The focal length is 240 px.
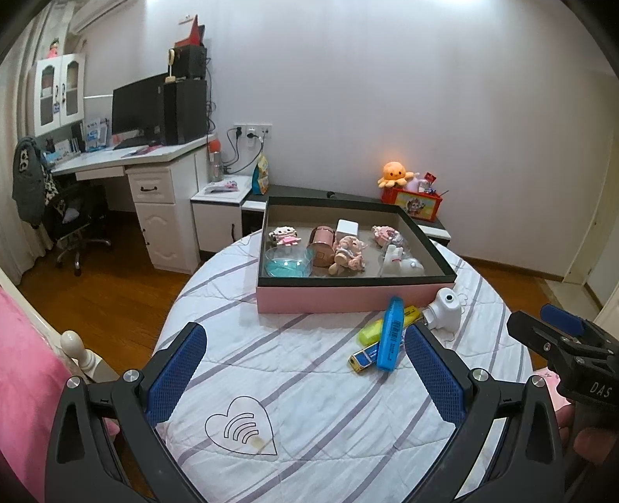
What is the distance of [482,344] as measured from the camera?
0.875 feet

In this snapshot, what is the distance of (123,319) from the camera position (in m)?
0.964

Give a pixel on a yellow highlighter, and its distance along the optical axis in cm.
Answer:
[372,332], 27.1 cm

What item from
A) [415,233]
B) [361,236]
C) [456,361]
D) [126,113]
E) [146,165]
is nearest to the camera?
[456,361]

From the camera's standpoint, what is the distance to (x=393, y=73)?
3.464ft

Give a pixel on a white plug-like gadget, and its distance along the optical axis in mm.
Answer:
[444,310], 273 mm

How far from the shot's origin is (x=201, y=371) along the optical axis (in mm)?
212

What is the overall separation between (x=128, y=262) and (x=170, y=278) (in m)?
0.424

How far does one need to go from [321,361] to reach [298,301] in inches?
3.09

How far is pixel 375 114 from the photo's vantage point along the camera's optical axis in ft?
4.006

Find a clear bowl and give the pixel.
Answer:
(288, 262)

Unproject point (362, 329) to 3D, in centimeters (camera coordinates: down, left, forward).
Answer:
(9.5, -6.5, 27.7)

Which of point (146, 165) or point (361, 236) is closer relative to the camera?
point (361, 236)

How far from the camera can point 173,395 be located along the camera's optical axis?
67 millimetres

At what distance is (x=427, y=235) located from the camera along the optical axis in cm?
120.3

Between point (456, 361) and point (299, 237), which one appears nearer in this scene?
point (456, 361)

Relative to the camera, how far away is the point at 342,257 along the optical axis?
0.339m

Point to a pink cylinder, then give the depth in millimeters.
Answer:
(322, 246), 355 millimeters

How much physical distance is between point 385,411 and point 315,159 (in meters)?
1.415

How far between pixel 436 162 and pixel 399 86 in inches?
21.27

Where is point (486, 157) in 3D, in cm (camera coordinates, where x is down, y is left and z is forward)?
(-65.3, -123.2, 124.6)

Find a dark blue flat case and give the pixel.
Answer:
(363, 357)

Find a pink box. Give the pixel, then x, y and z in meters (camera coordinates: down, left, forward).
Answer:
(340,297), at (0.056, -0.039, 0.293)
